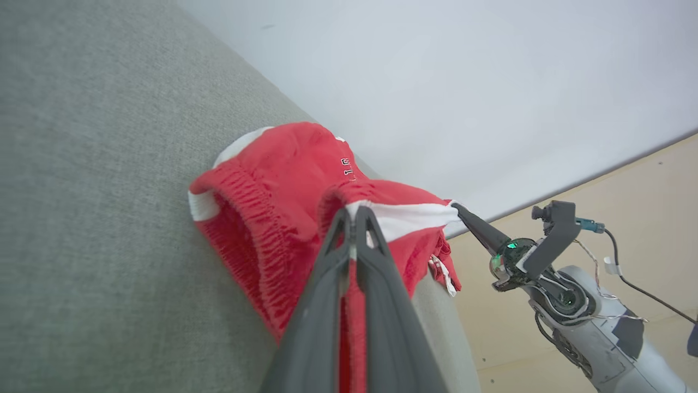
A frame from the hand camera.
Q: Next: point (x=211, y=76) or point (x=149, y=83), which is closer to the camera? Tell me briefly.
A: Point (x=149, y=83) is in front.
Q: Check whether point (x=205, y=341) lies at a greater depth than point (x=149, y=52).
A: no
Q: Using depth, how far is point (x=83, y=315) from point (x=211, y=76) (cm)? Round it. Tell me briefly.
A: My estimate is 19 cm.
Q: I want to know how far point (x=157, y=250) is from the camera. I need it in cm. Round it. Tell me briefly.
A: 11 cm, roughly.
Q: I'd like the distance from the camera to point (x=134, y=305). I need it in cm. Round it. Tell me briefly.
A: Close to 10 cm.
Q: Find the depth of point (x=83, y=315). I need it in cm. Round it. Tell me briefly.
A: That's 8 cm.
